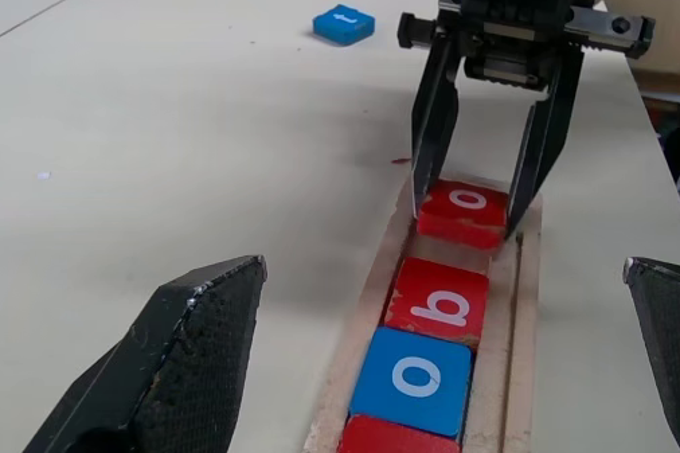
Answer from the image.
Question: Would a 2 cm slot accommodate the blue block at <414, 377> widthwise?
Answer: no

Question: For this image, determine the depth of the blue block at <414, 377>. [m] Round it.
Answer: I'd estimate 0.16 m.

